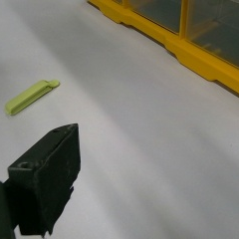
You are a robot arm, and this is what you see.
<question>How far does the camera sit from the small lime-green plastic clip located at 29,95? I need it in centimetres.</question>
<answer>The small lime-green plastic clip located at 29,95 sits about 25.5 centimetres away.</answer>
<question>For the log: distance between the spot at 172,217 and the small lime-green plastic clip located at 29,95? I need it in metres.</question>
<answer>Estimated: 0.198 metres.</answer>
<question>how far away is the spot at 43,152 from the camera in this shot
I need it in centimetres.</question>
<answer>Around 7.3 centimetres.</answer>
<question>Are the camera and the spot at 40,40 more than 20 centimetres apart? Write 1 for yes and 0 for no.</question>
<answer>1</answer>
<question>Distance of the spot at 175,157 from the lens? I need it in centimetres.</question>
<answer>It's about 19.0 centimetres away.</answer>
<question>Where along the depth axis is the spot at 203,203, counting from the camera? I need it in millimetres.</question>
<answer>It's 162 millimetres away.</answer>
